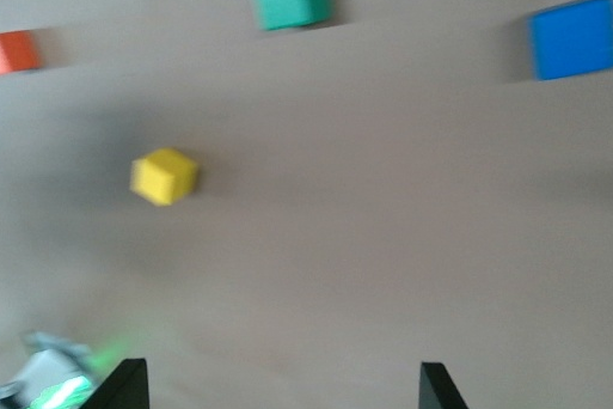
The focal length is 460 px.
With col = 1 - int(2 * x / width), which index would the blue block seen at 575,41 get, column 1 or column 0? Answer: column 0
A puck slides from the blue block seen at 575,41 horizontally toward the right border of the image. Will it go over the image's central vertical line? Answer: no
